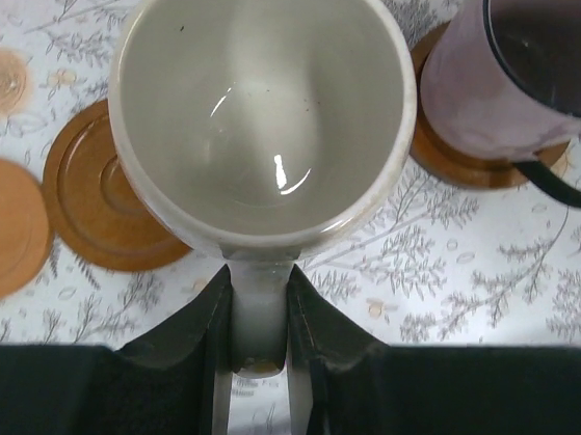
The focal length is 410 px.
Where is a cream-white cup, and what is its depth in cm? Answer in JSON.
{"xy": [262, 104], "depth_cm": 14.3}
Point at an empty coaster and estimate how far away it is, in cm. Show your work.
Location: (106, 201)
Opposite edges: (61, 132), (140, 271)
Size in the image = √((140 - 61)² + (271 - 132)²) = 160 px
Physical size ≈ 9.8 cm
Distance from the camera = focal length × physical size / size in the image = 410 × 9.8 / 160 = 25.1 cm
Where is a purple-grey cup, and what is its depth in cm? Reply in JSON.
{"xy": [527, 72], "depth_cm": 24.0}
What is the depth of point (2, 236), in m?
0.244
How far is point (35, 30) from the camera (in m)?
0.261
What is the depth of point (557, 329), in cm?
24.1
